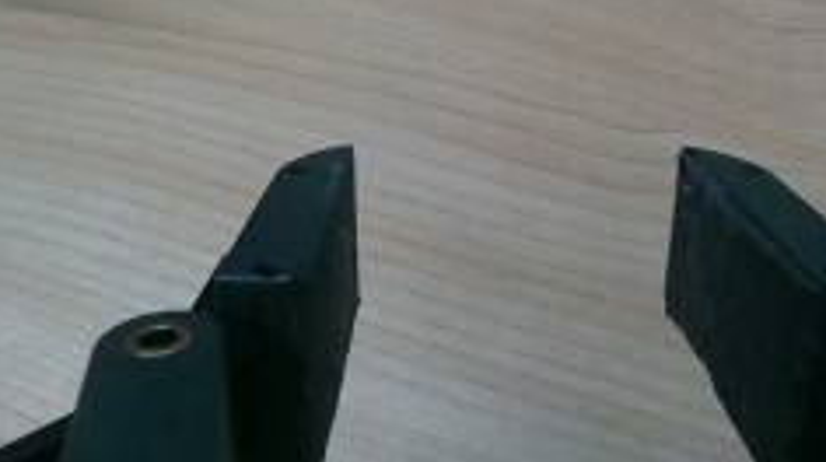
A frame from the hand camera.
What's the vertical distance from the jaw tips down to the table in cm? 4.6
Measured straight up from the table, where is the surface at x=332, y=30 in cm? 0.0
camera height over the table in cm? 13.5
